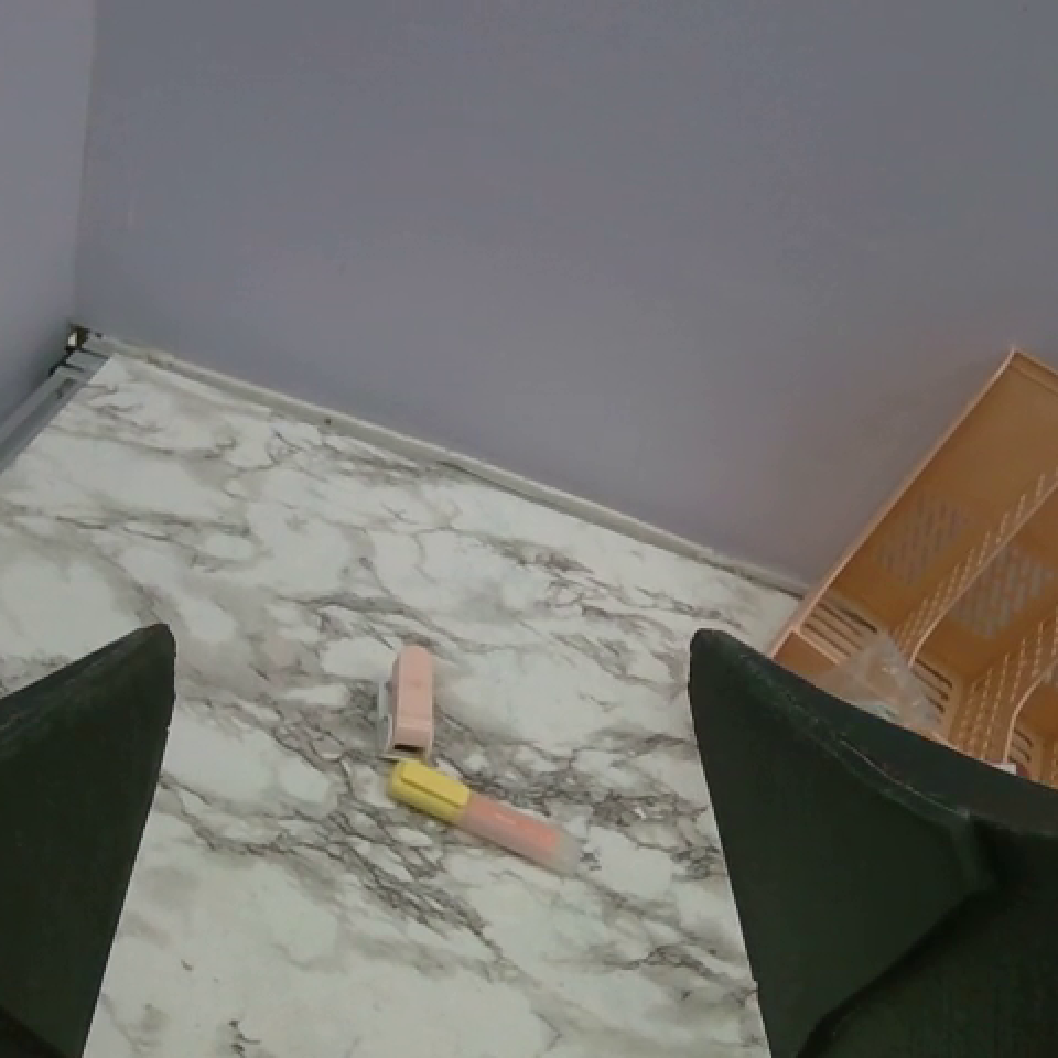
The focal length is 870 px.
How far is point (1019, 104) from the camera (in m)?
0.589
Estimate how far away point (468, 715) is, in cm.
55.9
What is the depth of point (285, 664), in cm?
53.6
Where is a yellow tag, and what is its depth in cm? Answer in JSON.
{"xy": [415, 783], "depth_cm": 48.4}
